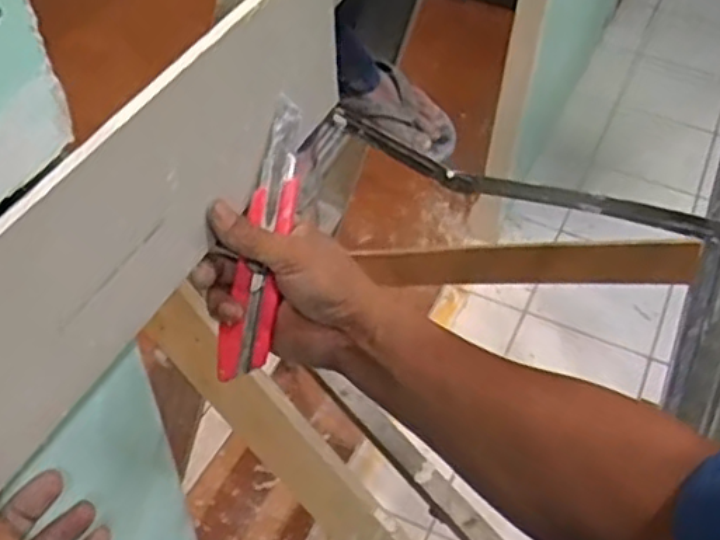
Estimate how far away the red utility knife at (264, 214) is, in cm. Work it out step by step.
Edges: (290, 99), (232, 381)
True size parallel to the image plane ≈ 18.9 cm
Size in the image = √((290 - 232)² + (381 - 99)²) = 288 px
Focal length ≈ 810 px
Depth = focal length × true size / size in the image = 810 × 18.9 / 288 = 53.2 cm
